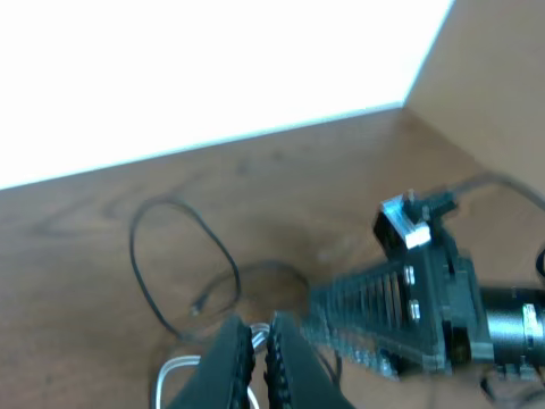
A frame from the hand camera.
Q1. Find the depth of the surface at (243, 156). Measure in inches. Answer in JSON.
A1. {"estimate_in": 27.5}

Q2. Which is at a greater distance from the camera, the surface at (273, 256) or the surface at (307, 25)? Answer in JSON.
A2. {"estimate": "surface at (307, 25)"}

Q3. Farther one, the surface at (36, 156) or the surface at (513, 107)? Answer in JSON.
A3. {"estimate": "surface at (513, 107)"}

Q4. depth of the surface at (492, 377)
Measure in inches. Answer in JSON.
A4. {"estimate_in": 19.1}

Q5. The surface at (387, 18) is how far from the camera (inches)? Answer in JSON.
A5. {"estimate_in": 29.8}

Q6. Estimate, in the real 3D scene, the distance from the surface at (243, 156) to the surface at (513, 107). Measure in inches. Answer in JSON.
A6. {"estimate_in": 22.9}

